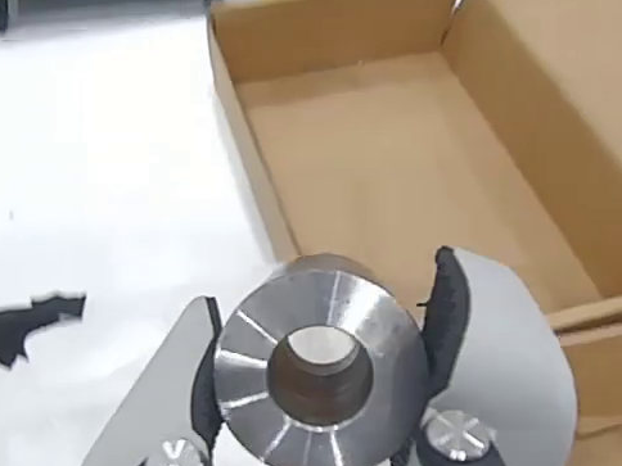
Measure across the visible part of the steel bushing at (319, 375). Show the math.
Physical size: about 3.7 cm
Opposite edges: (246, 448), (394, 301)
Size in pixels = sqrt((394 - 246)^2 + (448 - 301)^2) = 209 px
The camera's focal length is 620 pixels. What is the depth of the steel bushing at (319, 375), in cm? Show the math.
Distance from the camera = focal length * physical size / size in pixels = 620 * 3.7 / 209 = 11.0 cm
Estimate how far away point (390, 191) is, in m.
0.445
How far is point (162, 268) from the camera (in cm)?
41.3
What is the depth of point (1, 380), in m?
0.366
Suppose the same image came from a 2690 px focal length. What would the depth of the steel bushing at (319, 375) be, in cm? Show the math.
Distance from the camera = focal length * physical size / size in pixels = 2690 * 3.7 / 209 = 47.6 cm
